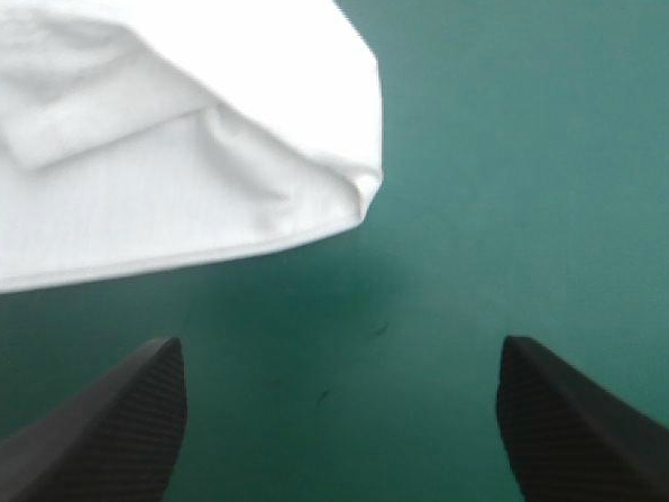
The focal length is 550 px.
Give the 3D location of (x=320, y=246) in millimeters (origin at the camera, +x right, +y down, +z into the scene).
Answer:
(-5, -2, 213)

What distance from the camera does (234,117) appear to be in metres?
0.197

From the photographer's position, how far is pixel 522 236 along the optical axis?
0.222m

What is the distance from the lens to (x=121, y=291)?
0.205m

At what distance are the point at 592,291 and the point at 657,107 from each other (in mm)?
79

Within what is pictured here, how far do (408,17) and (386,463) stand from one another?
0.173 metres

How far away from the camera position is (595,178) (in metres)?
0.223

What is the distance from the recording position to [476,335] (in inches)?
8.76

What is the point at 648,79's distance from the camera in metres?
0.223

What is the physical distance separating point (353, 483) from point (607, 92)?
18.5 centimetres

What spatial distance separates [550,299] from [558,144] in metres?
0.062

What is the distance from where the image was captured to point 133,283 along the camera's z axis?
0.205m

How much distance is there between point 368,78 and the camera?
0.209 meters

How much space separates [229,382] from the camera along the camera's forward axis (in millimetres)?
213

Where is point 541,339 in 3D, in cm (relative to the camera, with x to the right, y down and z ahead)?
(8.3, 3.5, 22.6)

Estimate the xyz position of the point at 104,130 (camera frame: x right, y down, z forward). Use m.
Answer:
(-0.082, -0.043, 0.198)

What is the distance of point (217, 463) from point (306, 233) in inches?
3.68

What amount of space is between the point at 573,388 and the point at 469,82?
14.9cm
